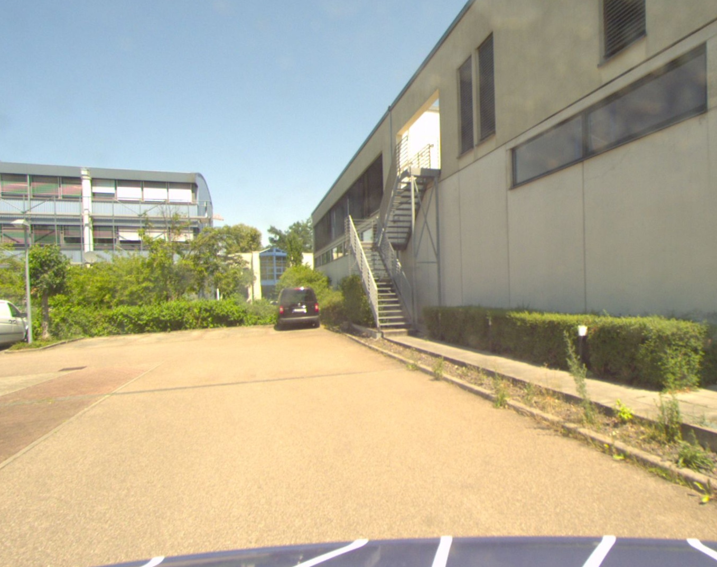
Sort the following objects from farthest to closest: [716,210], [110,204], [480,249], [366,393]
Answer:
1. [110,204]
2. [480,249]
3. [366,393]
4. [716,210]

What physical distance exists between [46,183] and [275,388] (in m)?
38.0

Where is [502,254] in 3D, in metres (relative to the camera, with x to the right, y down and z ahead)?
(3.60, -0.71, 11.38)

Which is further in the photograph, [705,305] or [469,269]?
[469,269]

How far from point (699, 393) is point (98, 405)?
912 cm

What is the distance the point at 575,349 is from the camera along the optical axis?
6.90m

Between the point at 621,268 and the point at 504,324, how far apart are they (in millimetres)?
2424

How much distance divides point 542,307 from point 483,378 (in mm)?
2925

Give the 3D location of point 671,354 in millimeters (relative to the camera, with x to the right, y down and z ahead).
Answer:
(3707, 842, 5092)

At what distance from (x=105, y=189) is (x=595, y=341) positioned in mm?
35249

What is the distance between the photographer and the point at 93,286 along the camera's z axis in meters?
24.9

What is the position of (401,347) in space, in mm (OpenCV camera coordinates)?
(1207, 1659, 12359)

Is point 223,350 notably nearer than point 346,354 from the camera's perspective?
No

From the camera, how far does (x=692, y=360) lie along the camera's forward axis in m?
5.12

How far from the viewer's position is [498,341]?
9.18 m

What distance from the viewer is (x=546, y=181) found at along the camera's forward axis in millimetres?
9335

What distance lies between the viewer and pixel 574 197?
8.53 meters

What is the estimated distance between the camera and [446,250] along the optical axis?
15.0m

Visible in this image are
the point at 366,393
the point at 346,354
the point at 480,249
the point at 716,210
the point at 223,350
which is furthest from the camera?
the point at 223,350

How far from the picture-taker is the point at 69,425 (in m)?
7.59

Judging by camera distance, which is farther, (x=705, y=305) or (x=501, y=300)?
(x=501, y=300)

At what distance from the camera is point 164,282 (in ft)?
85.0

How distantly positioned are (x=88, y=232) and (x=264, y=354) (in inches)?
960
